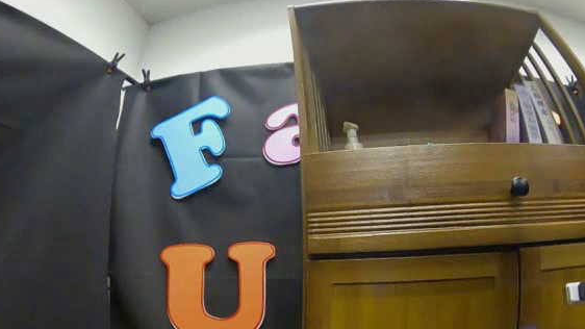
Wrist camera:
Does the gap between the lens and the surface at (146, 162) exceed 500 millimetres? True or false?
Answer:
true
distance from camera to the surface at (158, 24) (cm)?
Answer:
178.5 centimetres
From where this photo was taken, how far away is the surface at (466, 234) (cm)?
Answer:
31.9 centimetres
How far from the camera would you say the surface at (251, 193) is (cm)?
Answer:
83.2 centimetres
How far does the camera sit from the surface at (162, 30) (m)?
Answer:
1.750 metres
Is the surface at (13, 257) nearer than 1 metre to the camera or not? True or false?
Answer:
true
